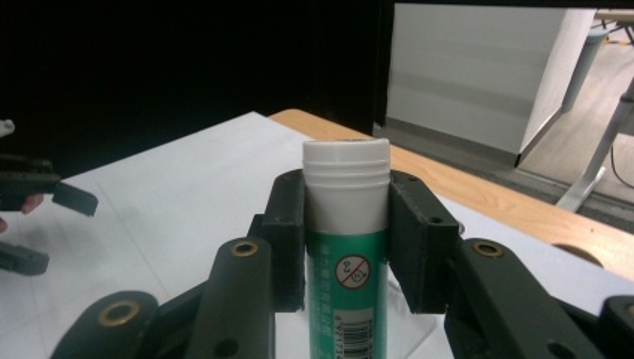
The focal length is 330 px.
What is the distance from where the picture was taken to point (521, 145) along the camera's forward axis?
153.4cm

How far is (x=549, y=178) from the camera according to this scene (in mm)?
1511

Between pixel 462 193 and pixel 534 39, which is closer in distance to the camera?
pixel 462 193

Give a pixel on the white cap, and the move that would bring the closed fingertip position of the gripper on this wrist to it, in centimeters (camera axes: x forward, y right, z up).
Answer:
(346, 157), offset (-2.6, -0.1, 1.2)

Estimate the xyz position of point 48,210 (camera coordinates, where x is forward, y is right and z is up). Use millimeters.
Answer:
(408, -339, -39)

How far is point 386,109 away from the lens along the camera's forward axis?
78.19 inches

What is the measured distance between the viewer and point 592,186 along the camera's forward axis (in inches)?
55.18

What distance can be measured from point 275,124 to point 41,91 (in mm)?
539

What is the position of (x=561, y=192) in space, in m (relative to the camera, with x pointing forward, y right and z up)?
(1.429, 1.086, -0.059)

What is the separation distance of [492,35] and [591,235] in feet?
4.408

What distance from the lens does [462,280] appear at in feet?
0.219

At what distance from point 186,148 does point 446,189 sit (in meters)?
0.403

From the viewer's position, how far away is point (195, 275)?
0.312 m

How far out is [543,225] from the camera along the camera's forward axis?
369 millimetres

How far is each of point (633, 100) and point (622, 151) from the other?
2.093 feet

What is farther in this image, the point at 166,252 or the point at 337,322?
the point at 166,252

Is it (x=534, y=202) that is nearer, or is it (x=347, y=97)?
(x=534, y=202)

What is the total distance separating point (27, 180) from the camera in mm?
307

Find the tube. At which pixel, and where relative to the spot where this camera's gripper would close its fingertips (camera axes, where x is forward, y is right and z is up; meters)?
(347,247), offset (-0.024, 0.000, -0.012)
